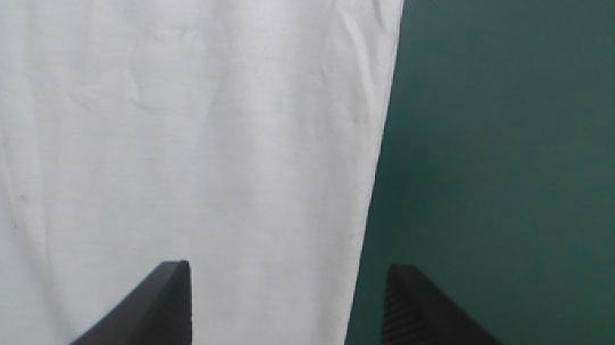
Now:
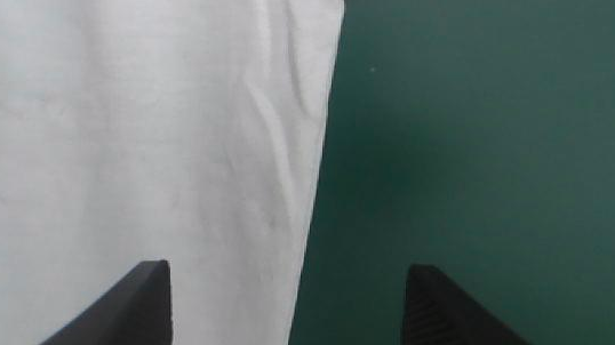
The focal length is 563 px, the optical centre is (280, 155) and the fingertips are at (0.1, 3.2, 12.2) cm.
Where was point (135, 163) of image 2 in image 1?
[249, 75]
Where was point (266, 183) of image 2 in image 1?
[352, 86]
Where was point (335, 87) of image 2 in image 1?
[406, 11]
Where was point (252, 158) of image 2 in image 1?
[340, 67]
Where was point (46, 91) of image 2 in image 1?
[185, 23]
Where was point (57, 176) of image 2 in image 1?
[188, 88]
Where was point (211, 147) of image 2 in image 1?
[308, 61]
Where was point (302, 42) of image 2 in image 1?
out of view
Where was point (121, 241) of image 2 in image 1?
[235, 137]
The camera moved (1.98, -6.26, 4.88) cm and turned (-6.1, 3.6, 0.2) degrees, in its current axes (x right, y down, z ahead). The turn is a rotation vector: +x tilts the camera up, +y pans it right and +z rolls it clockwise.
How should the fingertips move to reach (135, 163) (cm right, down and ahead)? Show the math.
In image 1: (249, 75)
Lens distortion: small
With the camera's turn undone = (249, 75) rotated by (6.1, -3.6, -0.2) degrees = (212, 12)
Shift in y = 12 − 163 = -151 px
Pixels from centre = 12 − 155 = -143 px
Depth = (focal length × move down − pixels from centre × move ahead) / shift = (563 × (-6.26) − (-143) × 4.88) / (-151) = (-3524.38 − (-697.84)) / (-151) = -2826.54 / (-151) = 18.7 cm
Right of the camera = (x − centre x) × depth / focal length = (135 − 280) × 18.7 / 563 = -4.8 cm
Down from the camera = (y − centre y) × depth / focal length = (163 − 155) × 18.7 / 563 = 0.3 cm
From the fingertips = (right, down, depth) − fingertips = (-4.8, 0.3, 18.7) − (0.1, 3.2, 12.2) = (-4.9, -2.9, 6.5) cm
Between the fingers? no
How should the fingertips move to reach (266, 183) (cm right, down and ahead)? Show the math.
In image 1: (352, 86)
Lens distortion: small
With the camera's turn undone = (352, 86) rotated by (6.1, -3.6, -0.2) degrees = (317, 25)
Shift in y = 25 − 183 = -158 px
Pixels from centre = 25 − 155 = -130 px
Depth = (focal length × move down − pixels from centre × move ahead) / shift = (563 × (-6.26) − (-130) × 4.88) / (-158) = (-3524.38 − (-634.4)) / (-158) = -2889.98 / (-158) = 18.3 cm
Right of the camera = (x − centre x) × depth / focal length = (266 − 280) × 18.3 / 563 = -0.5 cm
Down from the camera = (y − centre y) × depth / focal length = (183 − 155) × 18.3 / 563 = 0.9 cm
From the fingertips = (right, down, depth) − fingertips = (-0.5, 0.9, 18.3) − (0.1, 3.2, 12.2) = (-0.6, -2.3, 6.1) cm
Between the fingers? no
